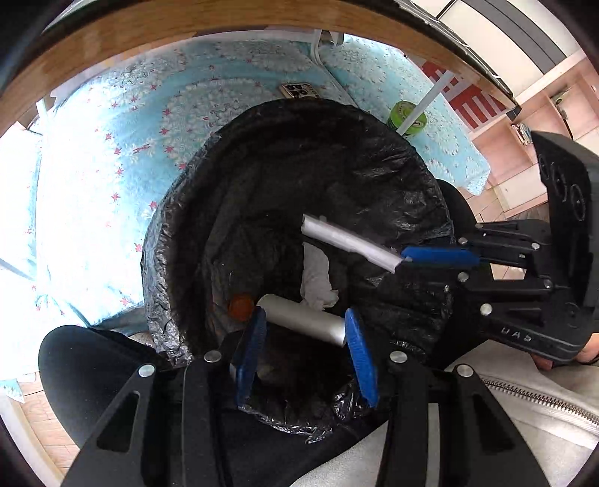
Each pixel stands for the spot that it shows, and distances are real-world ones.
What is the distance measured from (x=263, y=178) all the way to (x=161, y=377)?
0.552 feet

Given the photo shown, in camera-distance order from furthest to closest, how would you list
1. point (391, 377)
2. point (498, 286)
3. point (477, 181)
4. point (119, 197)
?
point (477, 181) > point (119, 197) > point (498, 286) > point (391, 377)

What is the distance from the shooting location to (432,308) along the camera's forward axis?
18.9cm

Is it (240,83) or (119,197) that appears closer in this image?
(119,197)

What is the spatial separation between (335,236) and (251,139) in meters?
0.091

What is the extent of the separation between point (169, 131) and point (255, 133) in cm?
23.4

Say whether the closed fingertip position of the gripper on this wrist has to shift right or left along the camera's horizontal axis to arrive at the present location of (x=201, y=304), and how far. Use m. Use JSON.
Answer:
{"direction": "left", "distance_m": 0.069}

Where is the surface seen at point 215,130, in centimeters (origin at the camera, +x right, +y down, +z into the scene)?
(-13.2, -18.3, 28.1)

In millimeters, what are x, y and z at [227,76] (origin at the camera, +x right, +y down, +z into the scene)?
(-143, -327, 305)

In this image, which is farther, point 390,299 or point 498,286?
point 390,299

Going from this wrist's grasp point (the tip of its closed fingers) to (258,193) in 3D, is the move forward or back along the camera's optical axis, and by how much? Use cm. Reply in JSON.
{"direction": "forward", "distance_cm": 7.3}

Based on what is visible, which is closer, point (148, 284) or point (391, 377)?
point (391, 377)

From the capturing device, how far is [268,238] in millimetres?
272

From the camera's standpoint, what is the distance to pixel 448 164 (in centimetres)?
48.6

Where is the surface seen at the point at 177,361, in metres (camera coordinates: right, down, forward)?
(-0.072, 0.059, 0.104)

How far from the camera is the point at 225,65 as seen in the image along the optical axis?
30.8 cm

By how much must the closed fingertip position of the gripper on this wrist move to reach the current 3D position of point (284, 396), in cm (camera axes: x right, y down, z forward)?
(-1.4, 6.0, 0.4)

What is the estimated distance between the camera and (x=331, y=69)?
42.4 cm

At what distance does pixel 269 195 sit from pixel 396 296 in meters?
0.170

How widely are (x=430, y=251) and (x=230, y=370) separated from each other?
14.4 centimetres

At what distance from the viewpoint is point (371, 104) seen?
1.422 feet

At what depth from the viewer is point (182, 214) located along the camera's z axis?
0.347 feet

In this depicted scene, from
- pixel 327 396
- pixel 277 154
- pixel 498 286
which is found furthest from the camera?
pixel 277 154

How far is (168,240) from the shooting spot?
0.101m

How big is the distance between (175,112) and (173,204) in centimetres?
28.4

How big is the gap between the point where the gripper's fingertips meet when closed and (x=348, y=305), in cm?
17.2

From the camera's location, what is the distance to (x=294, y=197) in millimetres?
233
